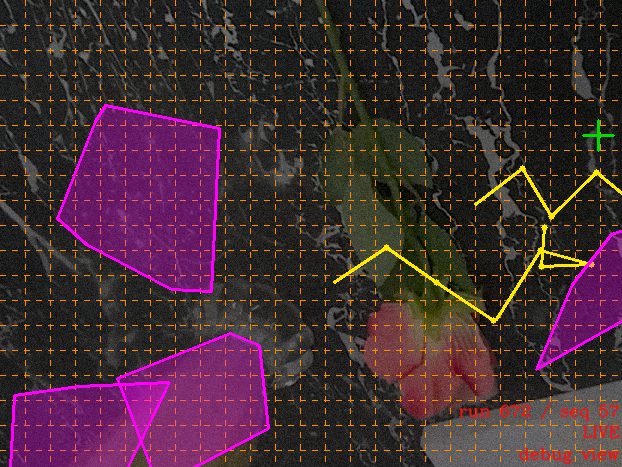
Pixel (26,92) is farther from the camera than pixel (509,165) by 9.7 centimetres.
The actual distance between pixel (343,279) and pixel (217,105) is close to 13.1 centimetres.
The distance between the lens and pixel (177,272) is 43.4 centimetres.
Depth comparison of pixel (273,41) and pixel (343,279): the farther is pixel (343,279).
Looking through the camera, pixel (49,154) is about 41.5 centimetres away.
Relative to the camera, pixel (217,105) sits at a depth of 34.5 centimetres.
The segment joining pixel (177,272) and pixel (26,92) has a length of 14.4 centimetres.
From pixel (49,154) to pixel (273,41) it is 18.9 centimetres.
